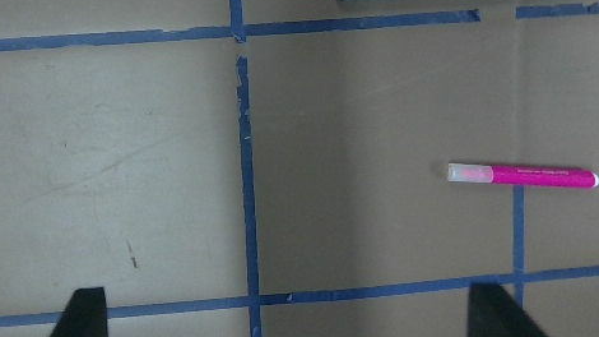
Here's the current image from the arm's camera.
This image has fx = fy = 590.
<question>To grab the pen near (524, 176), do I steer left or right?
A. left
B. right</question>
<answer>B.</answer>
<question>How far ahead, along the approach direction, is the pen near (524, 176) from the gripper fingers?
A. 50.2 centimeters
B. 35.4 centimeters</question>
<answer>B.</answer>
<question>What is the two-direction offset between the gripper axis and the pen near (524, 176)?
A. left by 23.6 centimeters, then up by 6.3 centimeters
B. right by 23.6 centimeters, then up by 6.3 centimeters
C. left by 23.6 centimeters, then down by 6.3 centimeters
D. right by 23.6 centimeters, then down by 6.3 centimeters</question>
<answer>D.</answer>
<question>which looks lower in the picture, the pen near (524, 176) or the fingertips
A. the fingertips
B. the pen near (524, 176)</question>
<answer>A.</answer>
